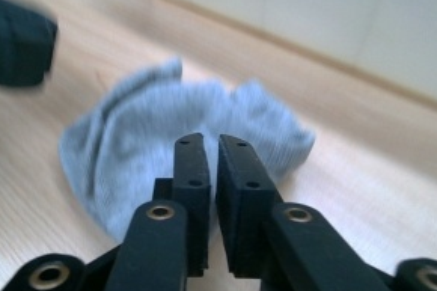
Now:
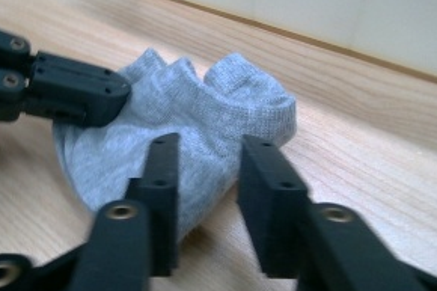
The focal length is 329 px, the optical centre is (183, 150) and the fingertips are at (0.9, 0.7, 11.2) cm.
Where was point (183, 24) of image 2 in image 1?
[193, 34]
